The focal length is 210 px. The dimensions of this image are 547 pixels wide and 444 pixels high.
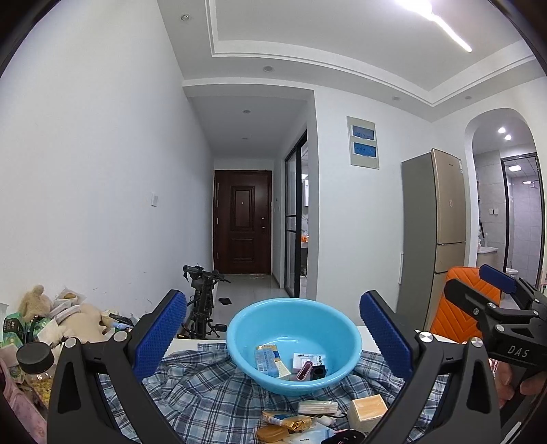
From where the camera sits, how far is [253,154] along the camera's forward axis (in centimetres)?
402.2

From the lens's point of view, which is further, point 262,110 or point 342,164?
point 262,110

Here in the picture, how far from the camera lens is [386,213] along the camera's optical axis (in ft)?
5.93

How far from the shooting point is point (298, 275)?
2.86 metres

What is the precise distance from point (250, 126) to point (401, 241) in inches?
96.25

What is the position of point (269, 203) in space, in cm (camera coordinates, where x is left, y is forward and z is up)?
(8.0, 439.5, 56.8)

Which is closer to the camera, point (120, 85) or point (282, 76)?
point (120, 85)

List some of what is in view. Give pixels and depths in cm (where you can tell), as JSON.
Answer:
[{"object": "gold fridge", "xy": [441, 232], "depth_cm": 134.8}, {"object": "dark wooden door", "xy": [242, 222], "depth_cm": 434.0}, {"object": "cream cube-shaped box", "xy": [367, 411]}, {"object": "light blue plastic basin", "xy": [294, 345], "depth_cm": 53.2}, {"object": "rumpled blue plaid cloth", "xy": [205, 392]}, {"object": "pale wrapped pack", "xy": [318, 406], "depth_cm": 28.2}]

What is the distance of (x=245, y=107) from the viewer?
2164 mm

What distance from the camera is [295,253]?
2858 mm

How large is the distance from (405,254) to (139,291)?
2.27m

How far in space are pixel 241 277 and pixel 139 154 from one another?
3.46 m

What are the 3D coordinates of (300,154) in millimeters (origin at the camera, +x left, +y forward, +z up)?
(-372, 2717, 1039)

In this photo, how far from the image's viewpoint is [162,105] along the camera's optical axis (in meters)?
1.19

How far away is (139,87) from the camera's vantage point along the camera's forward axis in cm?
79.7

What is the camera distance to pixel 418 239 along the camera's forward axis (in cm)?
161.7

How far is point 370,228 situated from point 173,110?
204.8 centimetres

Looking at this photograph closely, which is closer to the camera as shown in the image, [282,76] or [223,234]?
[282,76]
